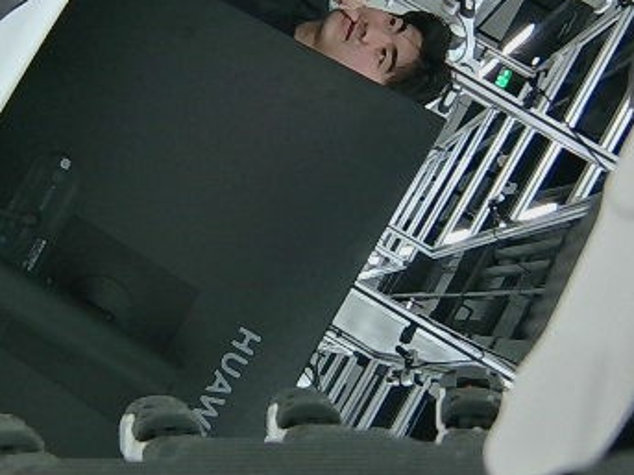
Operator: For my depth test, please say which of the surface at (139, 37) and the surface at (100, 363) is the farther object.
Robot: the surface at (139, 37)
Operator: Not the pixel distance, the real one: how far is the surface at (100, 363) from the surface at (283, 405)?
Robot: roughly 42.0 cm
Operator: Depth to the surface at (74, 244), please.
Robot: roughly 67.0 cm
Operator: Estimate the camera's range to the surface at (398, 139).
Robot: roughly 66.4 cm
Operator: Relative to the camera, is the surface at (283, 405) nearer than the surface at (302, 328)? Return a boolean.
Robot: true
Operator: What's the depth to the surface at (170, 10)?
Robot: roughly 68.0 cm
